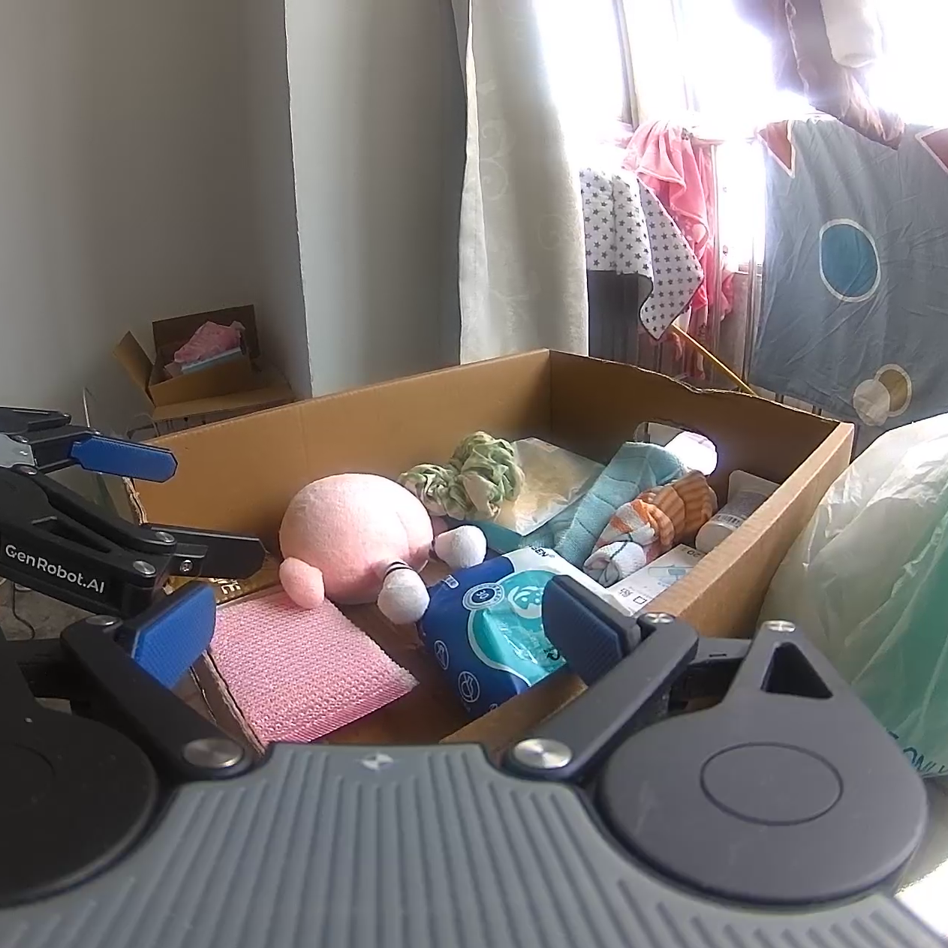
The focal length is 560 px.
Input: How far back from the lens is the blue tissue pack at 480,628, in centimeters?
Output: 26.7 cm from the camera.
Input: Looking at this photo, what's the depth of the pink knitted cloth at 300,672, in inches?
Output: Around 11.3 in.
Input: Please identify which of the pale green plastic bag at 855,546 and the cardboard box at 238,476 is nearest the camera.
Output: The pale green plastic bag is the nearer one.
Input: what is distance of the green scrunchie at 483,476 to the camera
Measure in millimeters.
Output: It's 416 mm away.
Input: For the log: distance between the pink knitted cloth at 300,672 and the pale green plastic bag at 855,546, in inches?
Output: Approximately 10.8 in.
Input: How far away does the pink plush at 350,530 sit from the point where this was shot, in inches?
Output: Close to 14.0 in.
